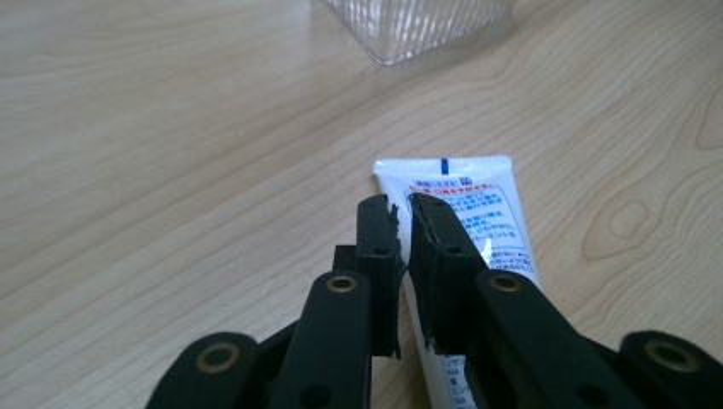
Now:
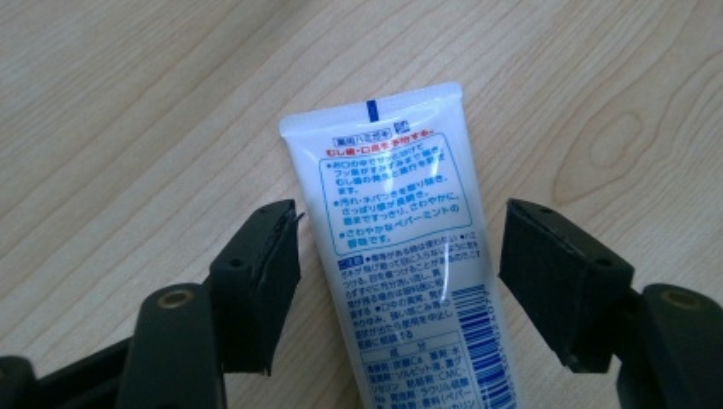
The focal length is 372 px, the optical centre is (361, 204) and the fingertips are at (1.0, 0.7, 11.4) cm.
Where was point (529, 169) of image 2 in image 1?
[563, 229]
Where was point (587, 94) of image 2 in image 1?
[603, 183]
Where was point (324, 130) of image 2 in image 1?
[407, 174]
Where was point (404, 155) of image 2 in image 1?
[469, 198]
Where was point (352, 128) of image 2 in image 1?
[428, 176]
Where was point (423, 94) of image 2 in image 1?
[483, 160]
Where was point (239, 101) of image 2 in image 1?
[342, 147]
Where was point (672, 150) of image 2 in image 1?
[675, 234]
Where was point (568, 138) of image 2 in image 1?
[592, 212]
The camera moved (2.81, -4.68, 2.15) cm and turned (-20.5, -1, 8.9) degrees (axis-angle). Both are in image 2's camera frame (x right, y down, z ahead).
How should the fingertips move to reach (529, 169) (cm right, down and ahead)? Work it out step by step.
Same point in image 1: (563, 229)
Lens distortion: small
With the camera's turn undone = (563, 229) rotated by (20.5, 1, -8.9) degrees = (574, 58)
Shift in y = 58 - 169 = -111 px
Pixels from centre = 58 - 204 = -146 px
Depth = (focal length * move down - pixels from centre * move ahead) / shift = (372 * (-4.68) - (-146) * 2.15) / (-111) = (-1740.96 - (-313.9)) / (-111) = -1427.06 / (-111) = 12.9 cm
Right of the camera = (x - centre x) * depth / focal length = (529 - 361) * 12.9 / 372 = 5.8 cm
Down from the camera = (y - centre y) * depth / focal length = (169 - 204) * 12.9 / 372 = -1.2 cm
From the fingertips = (right, down, depth) - fingertips = (5.8, -1.2, 12.9) - (1.0, 0.7, 11.4) = (4.8, -1.9, 1.5) cm
Between the fingers? no
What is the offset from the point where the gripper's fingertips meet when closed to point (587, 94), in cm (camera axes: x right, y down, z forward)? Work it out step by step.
Same point in image 1: (603, 183)
Lens distortion: small
With the camera's turn undone = (603, 183) rotated by (20.5, 1, -8.9) degrees = (622, -5)
Shift in y = -5 - 94 = -99 px
Pixels from centre = -5 - 204 = -209 px
Depth = (focal length * move down - pixels from centre * move ahead) / shift = (372 * (-4.68) - (-209) * 2.15) / (-99) = (-1740.96 - (-449.35)) / (-99) = -1291.61 / (-99) = 13.0 cm
Right of the camera = (x - centre x) * depth / focal length = (587 - 361) * 13.0 / 372 = 7.9 cm
Down from the camera = (y - centre y) * depth / focal length = (94 - 204) * 13.0 / 372 = -3.8 cm
From the fingertips = (right, down, depth) - fingertips = (7.9, -3.8, 13.0) - (1.0, 0.7, 11.4) = (6.9, -4.5, 1.6) cm
Between the fingers? no
